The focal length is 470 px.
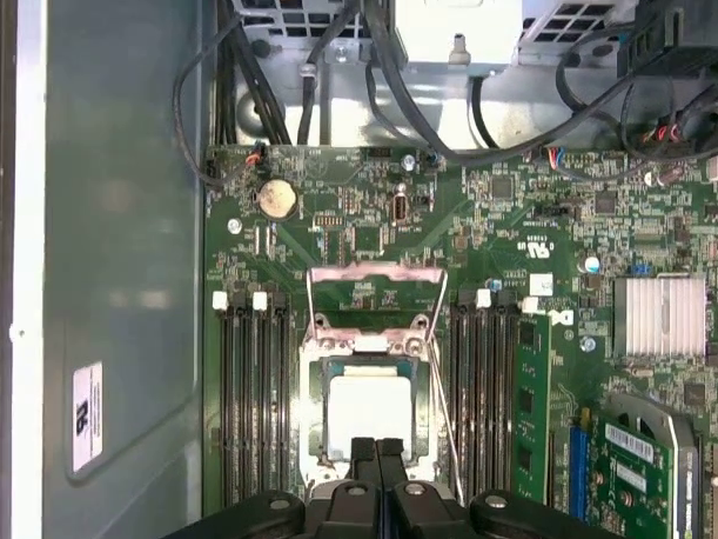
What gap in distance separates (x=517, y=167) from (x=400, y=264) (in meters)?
0.084

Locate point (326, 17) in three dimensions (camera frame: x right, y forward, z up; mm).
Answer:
(-17, 242, 130)

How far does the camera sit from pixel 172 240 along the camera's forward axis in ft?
0.696

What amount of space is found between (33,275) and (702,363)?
1.024ft

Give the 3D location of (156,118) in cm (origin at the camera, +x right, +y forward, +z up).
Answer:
(-8.5, 19.4, 6.3)

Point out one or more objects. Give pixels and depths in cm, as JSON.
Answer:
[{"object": "small square silvery-grey cpu", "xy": [366, 411], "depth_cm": 24.5}, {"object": "thin silvery windowed cpu cover", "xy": [377, 273], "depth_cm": 25.4}]

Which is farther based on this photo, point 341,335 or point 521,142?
point 521,142

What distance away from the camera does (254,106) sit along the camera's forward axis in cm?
26.5

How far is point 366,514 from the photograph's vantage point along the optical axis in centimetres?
9.8

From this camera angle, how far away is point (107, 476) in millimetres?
154

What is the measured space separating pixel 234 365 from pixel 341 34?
191 millimetres

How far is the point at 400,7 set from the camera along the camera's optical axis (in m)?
0.175

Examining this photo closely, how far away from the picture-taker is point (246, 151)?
0.254 meters

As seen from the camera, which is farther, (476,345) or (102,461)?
(476,345)

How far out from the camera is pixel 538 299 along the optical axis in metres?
0.257

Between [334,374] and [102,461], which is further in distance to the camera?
[334,374]

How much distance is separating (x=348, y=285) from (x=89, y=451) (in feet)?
0.473

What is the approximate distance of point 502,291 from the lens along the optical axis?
24.0cm
